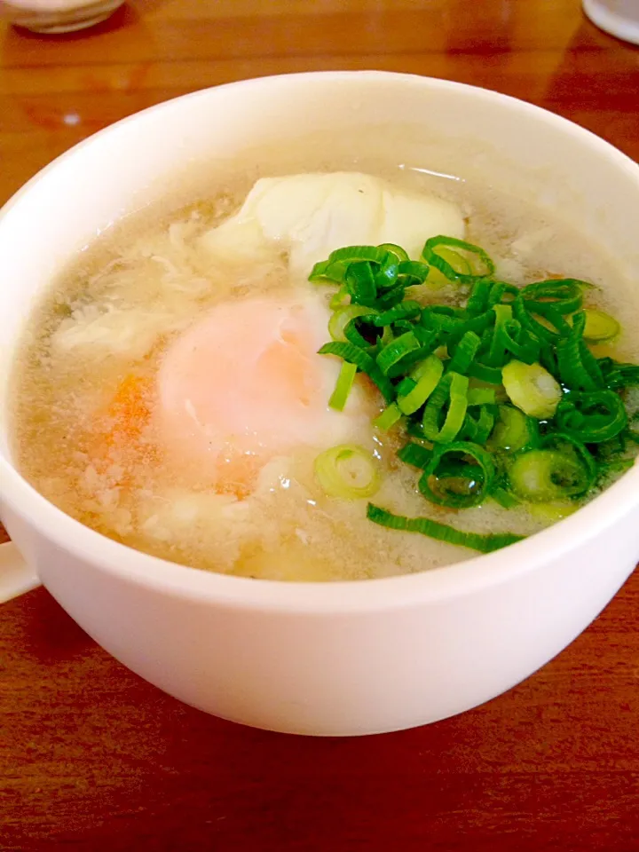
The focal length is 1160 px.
> Please work out how wide the chopped green onion near column 441, row 530 is.
0.3 cm
> Let me know the length of the chopped green onion near column 441, row 530.
2.8 cm
